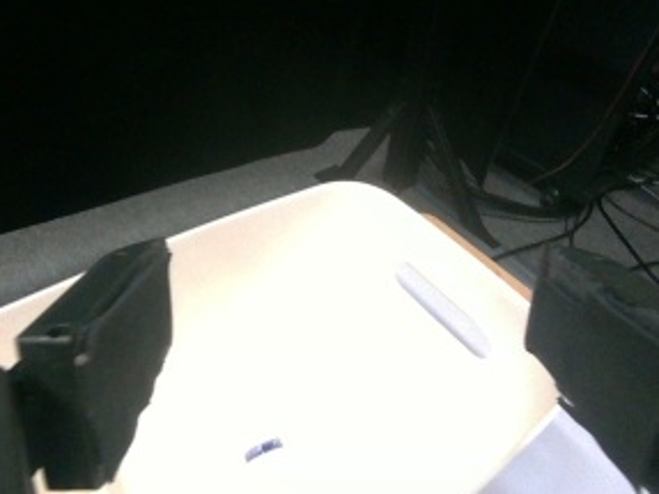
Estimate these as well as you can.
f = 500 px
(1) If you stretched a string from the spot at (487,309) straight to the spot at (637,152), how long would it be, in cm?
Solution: About 162.0 centimeters apart.
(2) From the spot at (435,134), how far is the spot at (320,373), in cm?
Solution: It comes to 117.9 centimeters.
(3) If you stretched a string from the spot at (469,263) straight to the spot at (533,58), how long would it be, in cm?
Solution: My estimate is 109.3 centimeters.
